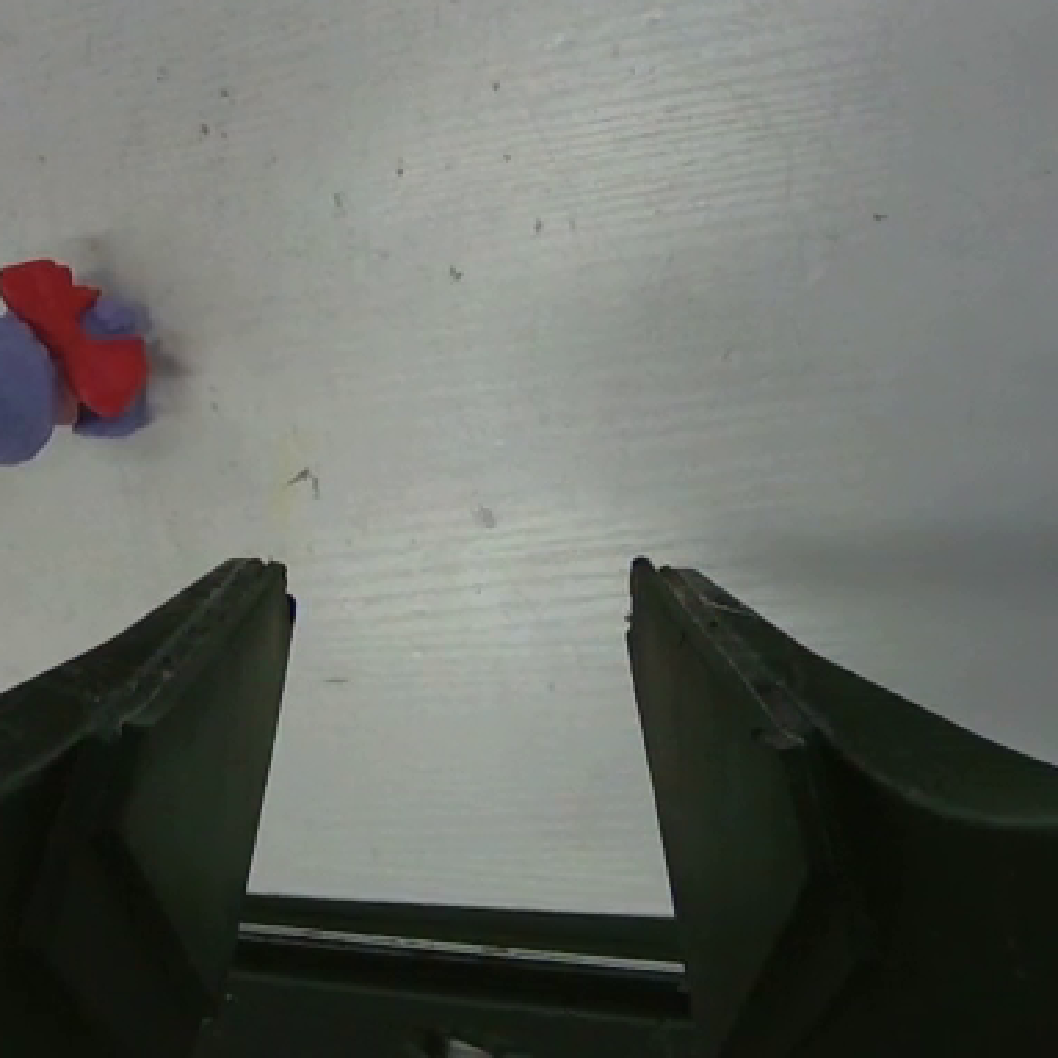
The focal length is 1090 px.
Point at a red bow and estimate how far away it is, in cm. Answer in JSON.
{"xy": [100, 366], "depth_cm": 24.7}
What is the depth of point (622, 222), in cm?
22.3
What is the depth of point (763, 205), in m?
0.213
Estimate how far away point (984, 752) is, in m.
0.078
